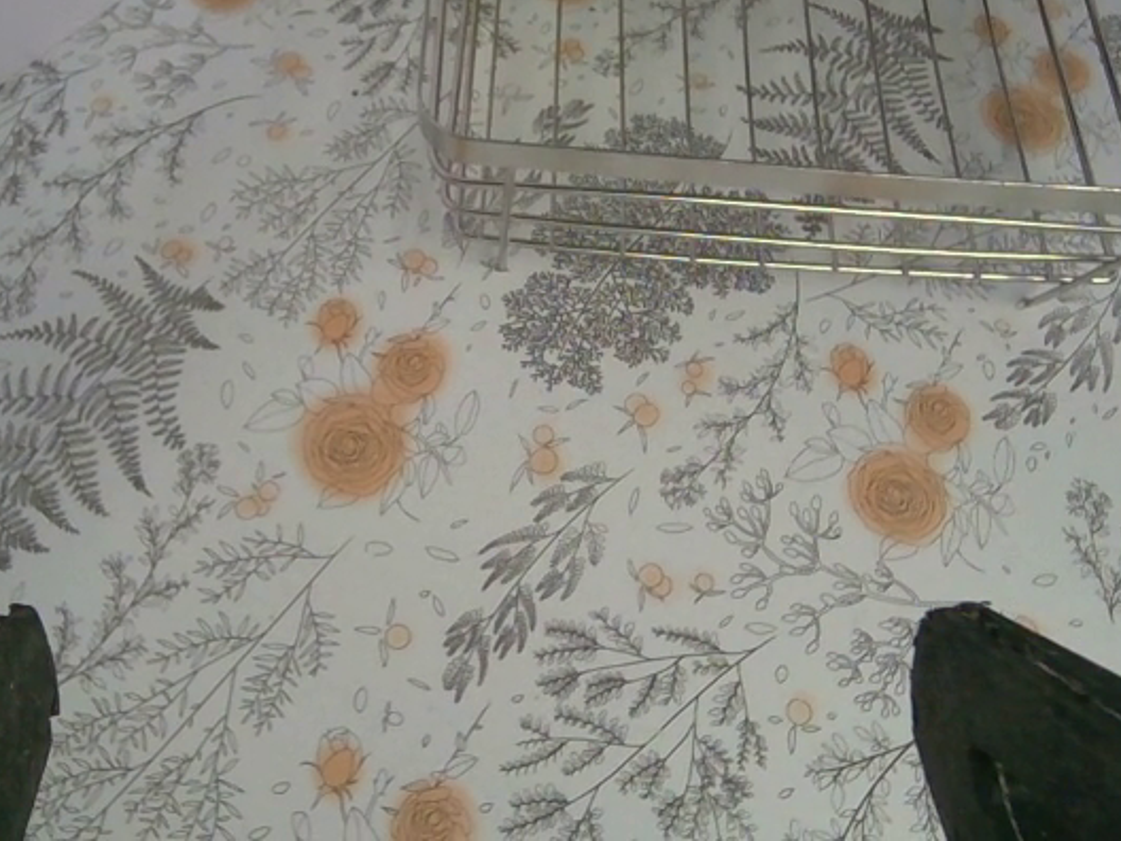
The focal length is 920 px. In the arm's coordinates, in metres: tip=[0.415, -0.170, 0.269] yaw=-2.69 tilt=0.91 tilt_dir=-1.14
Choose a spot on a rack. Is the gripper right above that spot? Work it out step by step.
Rack: at (759, 103)
Where the gripper would land: (466, 757)
Offset right in the picture ≈ 0.147 m
Offset up in the picture ≈ 0.292 m
Picture right, in the arm's axes = (cos(yaw), sin(yaw)) = (cos(-2.69), sin(-2.69)) = (-0.900, -0.436)
Picture up, in the arm's axes = (-sin(yaw), cos(yaw)) = (0.436, -0.900)
Move = offset right × picture right + offset up × picture up = 0.147 × (-0.900, -0.436) + 0.292 × (0.436, -0.900) = (-0.005, -0.327) m
Target = tip + move = (0.415, -0.170) + (-0.005, -0.327) = (0.410, -0.497) m
Distance to move = √((-0.005)² + (-0.327)²) = 0.327 m
Lined up (within 0.02 m)? 0.327 ≥ 0.02, so no
